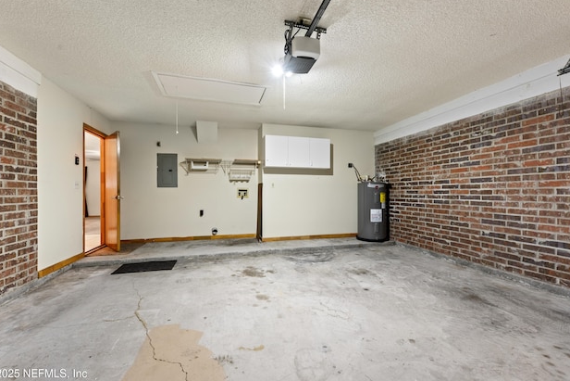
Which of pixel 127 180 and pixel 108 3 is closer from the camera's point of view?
pixel 108 3

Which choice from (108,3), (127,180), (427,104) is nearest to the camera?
(108,3)

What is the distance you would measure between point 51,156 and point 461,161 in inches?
230

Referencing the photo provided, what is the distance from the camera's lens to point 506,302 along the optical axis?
96.6 inches

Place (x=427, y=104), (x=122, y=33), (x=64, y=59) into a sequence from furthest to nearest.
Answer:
(x=427, y=104) → (x=64, y=59) → (x=122, y=33)

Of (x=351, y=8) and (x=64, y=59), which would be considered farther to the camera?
(x=64, y=59)

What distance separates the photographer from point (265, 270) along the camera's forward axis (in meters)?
3.43

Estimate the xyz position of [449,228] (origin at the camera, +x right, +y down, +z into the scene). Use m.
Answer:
(2.70, 0.63, 3.94)

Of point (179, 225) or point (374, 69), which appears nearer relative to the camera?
point (374, 69)

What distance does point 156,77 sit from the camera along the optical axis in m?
2.97

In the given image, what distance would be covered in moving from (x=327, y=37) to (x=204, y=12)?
1093 mm

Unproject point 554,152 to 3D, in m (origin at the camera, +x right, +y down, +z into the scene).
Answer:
(3.06, -0.43, 2.74)

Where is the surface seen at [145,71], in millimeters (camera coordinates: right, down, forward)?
(-1674, -1418, 2846)

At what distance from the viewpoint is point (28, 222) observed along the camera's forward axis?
2644 millimetres

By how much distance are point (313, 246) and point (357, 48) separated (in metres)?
3.32

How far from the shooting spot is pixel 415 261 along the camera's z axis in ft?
12.7

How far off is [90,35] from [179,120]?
2.61 metres

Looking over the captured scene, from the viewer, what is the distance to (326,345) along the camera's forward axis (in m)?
1.76

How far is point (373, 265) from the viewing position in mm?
3668

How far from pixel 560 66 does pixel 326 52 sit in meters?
2.59

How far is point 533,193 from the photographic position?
2918 millimetres

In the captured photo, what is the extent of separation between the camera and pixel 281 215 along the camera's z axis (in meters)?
5.13

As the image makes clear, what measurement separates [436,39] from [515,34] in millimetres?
695
